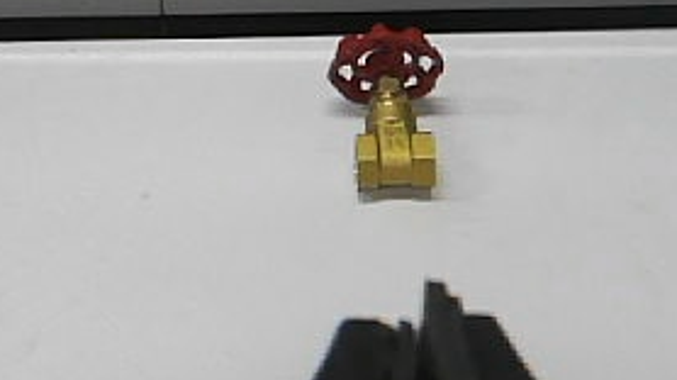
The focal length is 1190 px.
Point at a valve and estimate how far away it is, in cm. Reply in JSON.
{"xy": [388, 66], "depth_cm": 53.7}
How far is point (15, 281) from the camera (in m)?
0.466
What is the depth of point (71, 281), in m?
0.467
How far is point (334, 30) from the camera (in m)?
0.615
